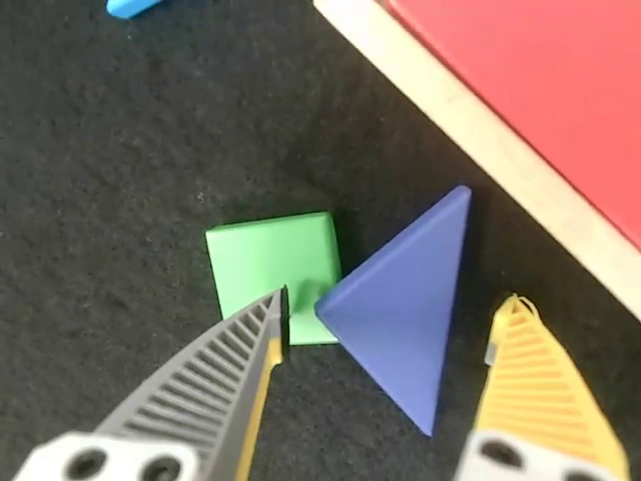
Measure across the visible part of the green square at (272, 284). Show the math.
Actual size: about 3.5 cm
Edges: (217, 293), (339, 275)
Apparent size = sqrt((339 - 217)^2 + (293 - 275)^2) = 123 px
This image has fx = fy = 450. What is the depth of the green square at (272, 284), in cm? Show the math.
Distance = focal length * actual size / apparent size = 450 * 3.5 / 123 = 12.8 cm
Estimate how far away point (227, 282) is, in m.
0.13
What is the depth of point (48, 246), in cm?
15.7
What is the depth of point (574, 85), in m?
0.09
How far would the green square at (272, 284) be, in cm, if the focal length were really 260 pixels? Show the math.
Distance = focal length * actual size / apparent size = 260 * 3.5 / 123 = 7.4 cm
